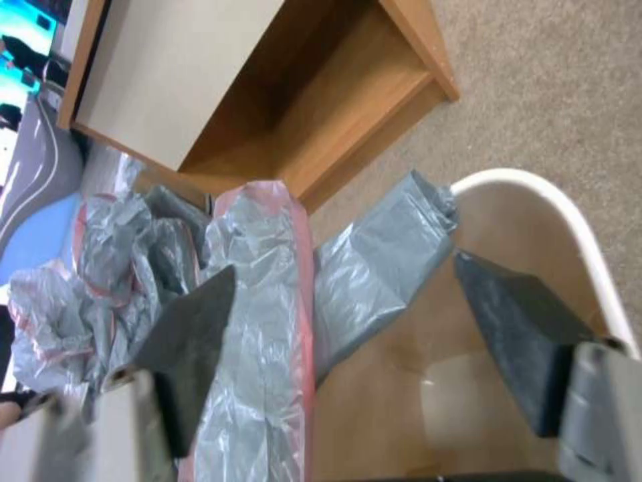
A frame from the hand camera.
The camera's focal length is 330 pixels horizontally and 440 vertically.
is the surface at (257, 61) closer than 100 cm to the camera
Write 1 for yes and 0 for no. 1
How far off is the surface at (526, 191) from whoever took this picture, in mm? It's 152 mm away.
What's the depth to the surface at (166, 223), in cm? Estimated at 93 cm.
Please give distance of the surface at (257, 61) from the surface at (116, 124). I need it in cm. Around 38 cm.
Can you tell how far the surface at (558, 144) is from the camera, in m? Its depth is about 0.40 m.
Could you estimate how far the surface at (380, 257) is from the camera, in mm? Close to 184 mm.
